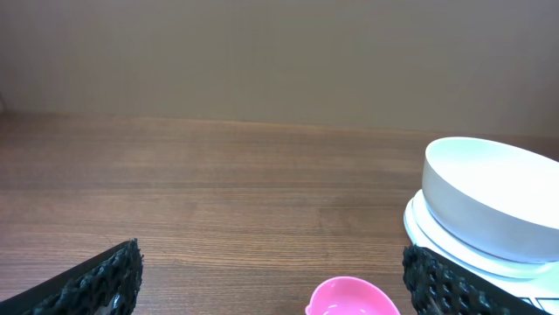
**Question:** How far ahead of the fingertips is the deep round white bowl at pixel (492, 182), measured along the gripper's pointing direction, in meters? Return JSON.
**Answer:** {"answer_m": 0.235}

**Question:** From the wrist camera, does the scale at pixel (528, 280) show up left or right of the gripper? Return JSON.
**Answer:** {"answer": "right"}

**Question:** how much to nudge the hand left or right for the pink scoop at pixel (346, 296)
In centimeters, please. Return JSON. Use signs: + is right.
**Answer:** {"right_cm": 6.0}

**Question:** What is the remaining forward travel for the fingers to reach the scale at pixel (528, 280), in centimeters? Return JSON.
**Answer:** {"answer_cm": 12.5}

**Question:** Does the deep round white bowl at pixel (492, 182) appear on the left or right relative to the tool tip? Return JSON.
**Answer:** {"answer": "right"}

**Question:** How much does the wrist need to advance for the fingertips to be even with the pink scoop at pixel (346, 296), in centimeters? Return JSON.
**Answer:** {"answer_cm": 10.3}

